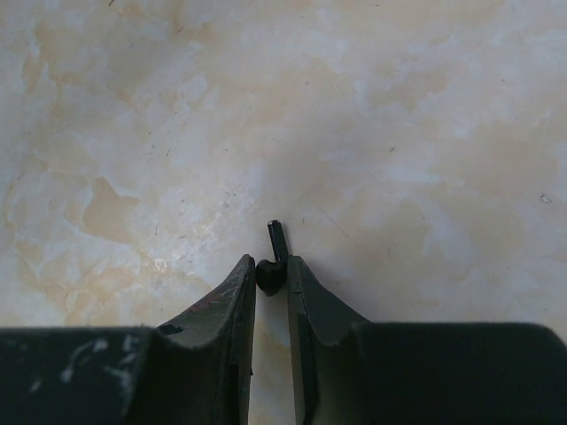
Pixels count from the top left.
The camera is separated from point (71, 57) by 20.9 centimetres.
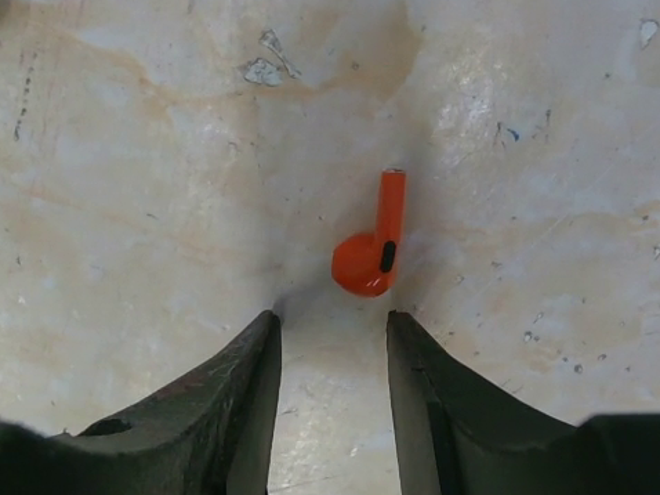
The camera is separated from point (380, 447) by 17.5 centimetres.
